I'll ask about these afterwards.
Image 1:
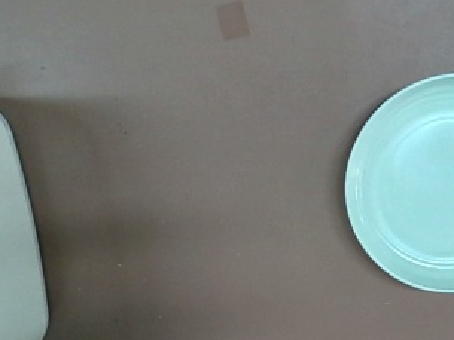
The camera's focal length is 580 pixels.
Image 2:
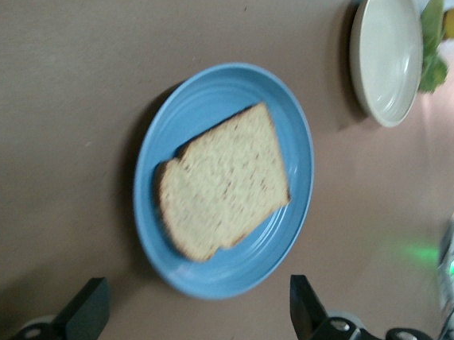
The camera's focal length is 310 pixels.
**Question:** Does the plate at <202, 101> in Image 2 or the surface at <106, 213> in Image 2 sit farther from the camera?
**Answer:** The plate at <202, 101> in Image 2

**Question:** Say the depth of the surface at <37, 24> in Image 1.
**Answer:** 55.5 cm

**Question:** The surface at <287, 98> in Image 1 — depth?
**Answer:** 53.2 cm

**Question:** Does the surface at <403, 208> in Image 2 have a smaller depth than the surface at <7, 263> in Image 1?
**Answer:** No

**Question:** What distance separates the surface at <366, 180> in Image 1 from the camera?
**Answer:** 51.7 cm

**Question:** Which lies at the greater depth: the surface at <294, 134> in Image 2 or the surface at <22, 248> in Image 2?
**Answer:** The surface at <294, 134> in Image 2

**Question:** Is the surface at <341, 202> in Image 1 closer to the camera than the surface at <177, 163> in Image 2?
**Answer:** No

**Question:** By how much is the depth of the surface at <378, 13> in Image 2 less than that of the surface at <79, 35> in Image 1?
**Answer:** 11.5 cm

